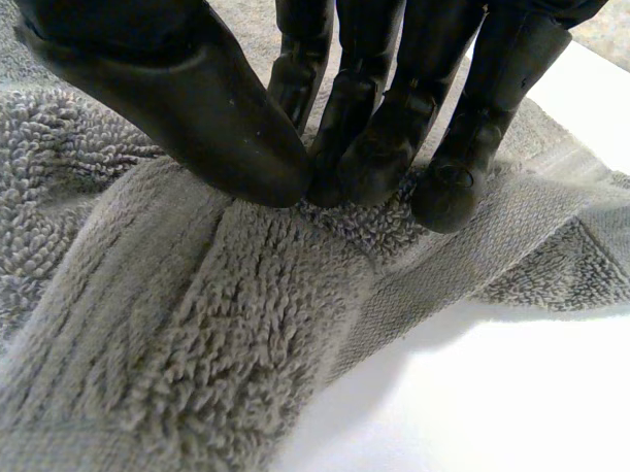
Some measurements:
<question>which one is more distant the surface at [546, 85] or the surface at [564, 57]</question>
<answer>surface at [564, 57]</answer>
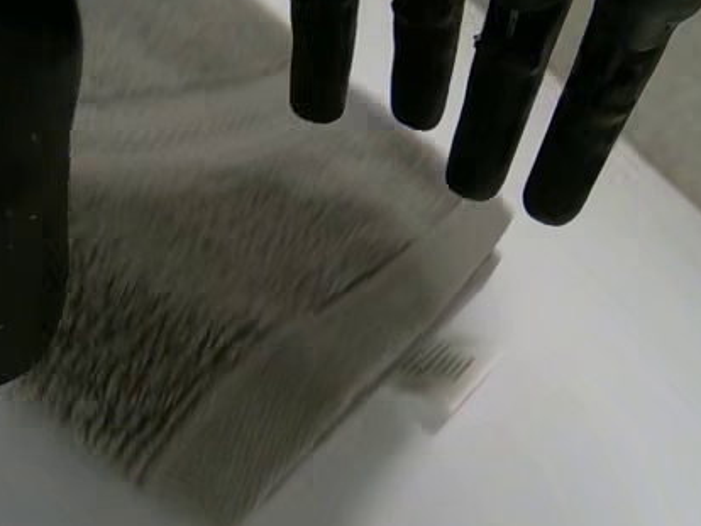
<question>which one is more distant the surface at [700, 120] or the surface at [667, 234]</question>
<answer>surface at [700, 120]</answer>
